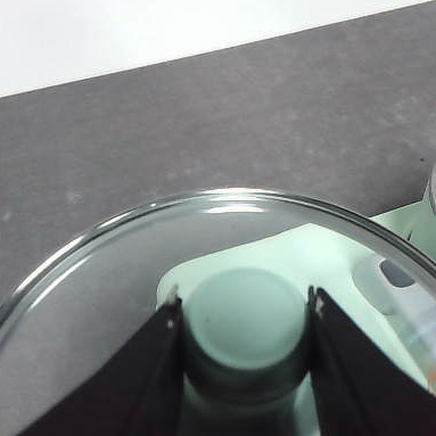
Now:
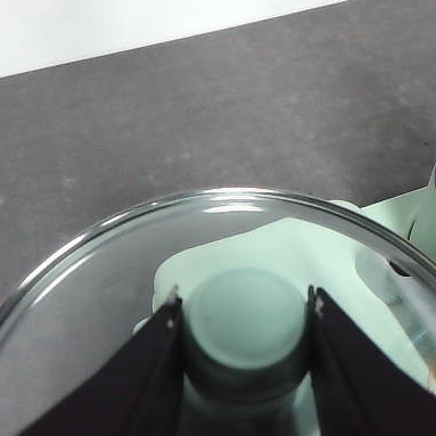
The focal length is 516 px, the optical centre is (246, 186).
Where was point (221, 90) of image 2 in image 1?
[222, 107]
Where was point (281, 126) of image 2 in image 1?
[281, 142]
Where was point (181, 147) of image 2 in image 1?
[184, 163]
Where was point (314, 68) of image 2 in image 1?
[313, 86]
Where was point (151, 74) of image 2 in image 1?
[155, 92]
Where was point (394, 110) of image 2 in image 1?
[391, 127]
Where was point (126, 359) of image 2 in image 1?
on the gripper
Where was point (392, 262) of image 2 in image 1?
moved
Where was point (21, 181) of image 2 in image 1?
[27, 196]
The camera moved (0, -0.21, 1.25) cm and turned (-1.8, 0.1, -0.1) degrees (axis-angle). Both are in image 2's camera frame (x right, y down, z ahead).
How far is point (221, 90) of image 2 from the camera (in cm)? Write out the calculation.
In image 1: (222, 107)
Lens distortion: small
With the camera's turn undone = (222, 107) rotated by (1.8, -0.1, 0.1) degrees = (221, 90)
Disparity in x = 221 - 221 = 0 px, too small to triangulate
Estimated depth ~ 61.7 cm
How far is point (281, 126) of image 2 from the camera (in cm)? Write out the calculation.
In image 1: (281, 142)
Lens distortion: small
With the camera's turn undone = (281, 142) rotated by (1.8, -0.1, 0.1) degrees = (280, 126)
Disparity in x = 280 - 281 = -1 px, too small to triangulate
Estimated depth ~ 57.6 cm
